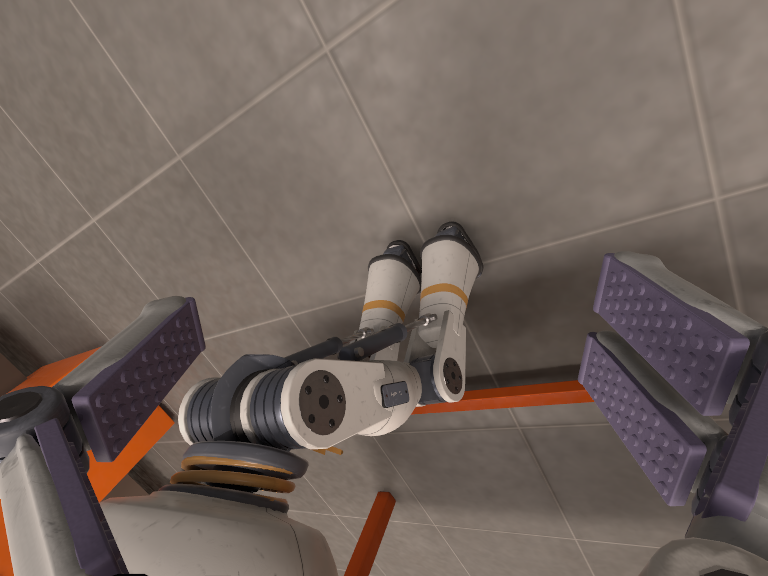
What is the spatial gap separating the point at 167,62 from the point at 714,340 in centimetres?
132.0

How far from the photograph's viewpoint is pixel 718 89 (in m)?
0.711

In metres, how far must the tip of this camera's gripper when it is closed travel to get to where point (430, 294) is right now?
0.758

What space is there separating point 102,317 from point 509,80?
2019mm

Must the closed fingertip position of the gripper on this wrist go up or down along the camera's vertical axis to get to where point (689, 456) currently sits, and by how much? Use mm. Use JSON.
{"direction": "down", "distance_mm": 25}

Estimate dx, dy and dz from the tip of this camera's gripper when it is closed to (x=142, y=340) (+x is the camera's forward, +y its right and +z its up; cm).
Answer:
(-2.6, -6.3, -0.3)

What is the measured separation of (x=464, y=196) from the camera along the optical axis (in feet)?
3.220

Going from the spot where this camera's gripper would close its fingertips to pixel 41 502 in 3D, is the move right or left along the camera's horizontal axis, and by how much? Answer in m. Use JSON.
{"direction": "left", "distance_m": 0.054}

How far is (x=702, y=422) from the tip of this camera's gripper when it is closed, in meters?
0.080

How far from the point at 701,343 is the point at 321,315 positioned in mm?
1340

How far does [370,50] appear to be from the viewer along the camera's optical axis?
2.893ft

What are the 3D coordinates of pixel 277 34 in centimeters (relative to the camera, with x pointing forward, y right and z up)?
(93.5, -23.9, 56.9)

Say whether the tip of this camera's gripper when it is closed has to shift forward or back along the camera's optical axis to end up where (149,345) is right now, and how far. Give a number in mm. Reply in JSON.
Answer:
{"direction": "back", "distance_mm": 25}

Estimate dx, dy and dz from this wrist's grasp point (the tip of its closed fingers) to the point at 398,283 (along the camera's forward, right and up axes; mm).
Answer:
(867, 32, 21)

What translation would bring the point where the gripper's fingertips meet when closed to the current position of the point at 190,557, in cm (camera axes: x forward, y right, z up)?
(21.5, -16.3, -21.3)

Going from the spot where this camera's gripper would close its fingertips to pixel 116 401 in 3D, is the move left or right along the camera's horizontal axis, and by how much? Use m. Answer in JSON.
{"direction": "left", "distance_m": 0.062}

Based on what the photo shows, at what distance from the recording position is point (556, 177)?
88.4 cm

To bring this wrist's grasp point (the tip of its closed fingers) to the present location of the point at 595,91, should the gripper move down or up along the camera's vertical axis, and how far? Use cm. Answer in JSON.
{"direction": "up", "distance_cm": 37.6}

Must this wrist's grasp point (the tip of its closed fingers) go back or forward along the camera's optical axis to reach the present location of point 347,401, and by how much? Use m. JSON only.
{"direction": "forward", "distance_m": 0.405}

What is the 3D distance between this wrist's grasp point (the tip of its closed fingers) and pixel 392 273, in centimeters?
87.5
